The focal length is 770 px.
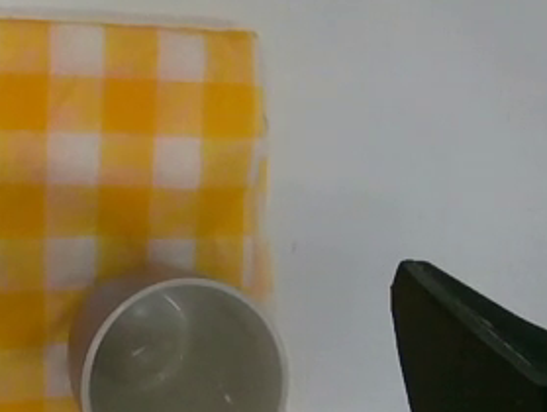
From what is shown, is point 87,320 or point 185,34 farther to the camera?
point 185,34

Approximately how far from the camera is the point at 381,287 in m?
0.44

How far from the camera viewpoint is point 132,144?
0.36 metres

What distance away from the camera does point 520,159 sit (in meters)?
0.47

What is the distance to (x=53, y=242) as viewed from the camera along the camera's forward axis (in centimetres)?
36.1

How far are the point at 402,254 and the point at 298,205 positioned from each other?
0.228ft

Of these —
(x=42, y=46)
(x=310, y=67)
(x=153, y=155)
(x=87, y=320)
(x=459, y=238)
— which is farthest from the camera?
(x=459, y=238)

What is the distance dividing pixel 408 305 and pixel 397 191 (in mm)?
301

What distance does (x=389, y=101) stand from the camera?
0.44m

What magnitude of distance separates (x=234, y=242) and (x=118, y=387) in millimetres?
91

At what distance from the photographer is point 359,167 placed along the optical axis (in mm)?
430

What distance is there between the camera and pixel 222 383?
33.4 centimetres

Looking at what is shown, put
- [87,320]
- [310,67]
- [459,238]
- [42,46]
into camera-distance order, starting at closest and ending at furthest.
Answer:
[87,320]
[42,46]
[310,67]
[459,238]

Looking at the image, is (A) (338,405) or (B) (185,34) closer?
(B) (185,34)

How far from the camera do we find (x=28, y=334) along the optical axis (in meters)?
0.36

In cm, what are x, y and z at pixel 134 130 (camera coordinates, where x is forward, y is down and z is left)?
(36.1, -3.6, 6.6)

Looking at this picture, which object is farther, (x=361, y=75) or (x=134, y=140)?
(x=361, y=75)

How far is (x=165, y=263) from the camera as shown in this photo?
1.250 feet

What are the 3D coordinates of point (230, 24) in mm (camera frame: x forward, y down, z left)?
(400, -95, 23)

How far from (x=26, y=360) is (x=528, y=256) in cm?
29.5

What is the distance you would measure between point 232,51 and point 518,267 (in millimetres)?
221

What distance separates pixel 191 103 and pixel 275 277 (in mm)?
106

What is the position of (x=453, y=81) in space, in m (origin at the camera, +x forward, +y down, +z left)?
(0.452, -0.072, -0.103)
